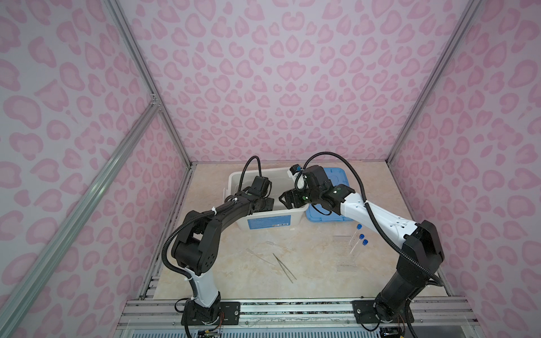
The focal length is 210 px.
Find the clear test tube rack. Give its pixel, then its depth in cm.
(351, 263), 85.8 cm
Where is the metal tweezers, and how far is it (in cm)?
(279, 261), 86.8 cm
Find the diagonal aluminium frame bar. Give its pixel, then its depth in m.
(125, 146), 0.737 m
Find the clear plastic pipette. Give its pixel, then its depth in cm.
(268, 242), 92.3 cm
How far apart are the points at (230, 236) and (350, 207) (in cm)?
57.9
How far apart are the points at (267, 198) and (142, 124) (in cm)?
56.8
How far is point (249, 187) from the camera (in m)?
0.770
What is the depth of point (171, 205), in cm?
110.1
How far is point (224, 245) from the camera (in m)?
0.929
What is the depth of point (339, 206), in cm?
58.7
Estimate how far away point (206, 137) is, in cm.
113.2
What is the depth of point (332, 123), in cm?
107.9
